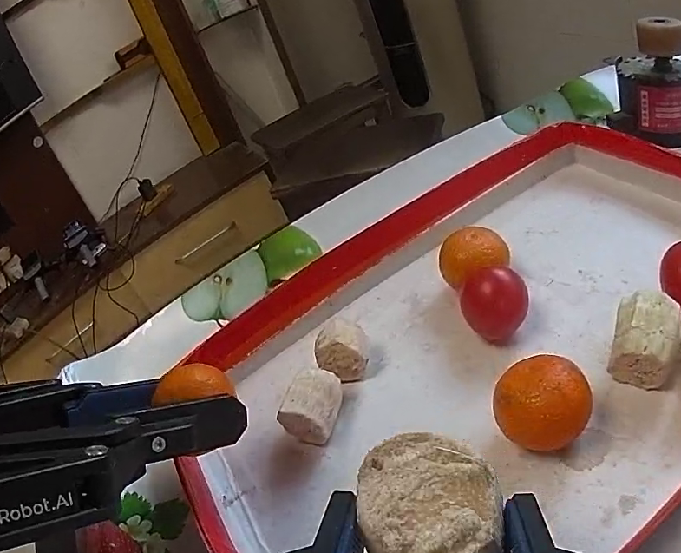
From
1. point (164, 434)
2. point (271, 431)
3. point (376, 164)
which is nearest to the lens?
point (164, 434)

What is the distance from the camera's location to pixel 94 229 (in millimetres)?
1805

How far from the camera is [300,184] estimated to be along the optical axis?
3.948ft

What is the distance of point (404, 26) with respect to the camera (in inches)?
69.30

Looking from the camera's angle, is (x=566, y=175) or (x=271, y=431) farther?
(x=566, y=175)

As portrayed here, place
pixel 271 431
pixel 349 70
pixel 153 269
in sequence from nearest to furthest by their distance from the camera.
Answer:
pixel 271 431
pixel 153 269
pixel 349 70

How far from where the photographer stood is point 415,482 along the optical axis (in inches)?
4.09

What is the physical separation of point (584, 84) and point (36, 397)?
1.362ft

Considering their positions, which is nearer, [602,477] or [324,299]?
[602,477]

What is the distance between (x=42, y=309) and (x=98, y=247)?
28.3cm

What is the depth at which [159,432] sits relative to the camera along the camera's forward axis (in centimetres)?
16.2

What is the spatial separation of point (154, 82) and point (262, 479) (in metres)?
1.97

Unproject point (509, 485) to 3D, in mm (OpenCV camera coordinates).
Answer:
(61, 76, 177)

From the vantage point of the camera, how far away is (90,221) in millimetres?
1936

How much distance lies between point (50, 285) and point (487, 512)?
6.342 feet

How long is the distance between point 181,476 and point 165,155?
6.546 feet

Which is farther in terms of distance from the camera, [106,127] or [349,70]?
[349,70]

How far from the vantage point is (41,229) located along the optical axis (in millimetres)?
1844

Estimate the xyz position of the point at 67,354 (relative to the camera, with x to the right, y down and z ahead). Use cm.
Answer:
(-92.4, 21.8, 161.3)

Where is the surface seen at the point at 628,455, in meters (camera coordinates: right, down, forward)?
(0.104, 0.063, 0.166)

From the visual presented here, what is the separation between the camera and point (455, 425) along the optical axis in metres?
0.21

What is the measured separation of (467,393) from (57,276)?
185.8 cm

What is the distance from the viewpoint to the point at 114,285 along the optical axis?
1.64 m
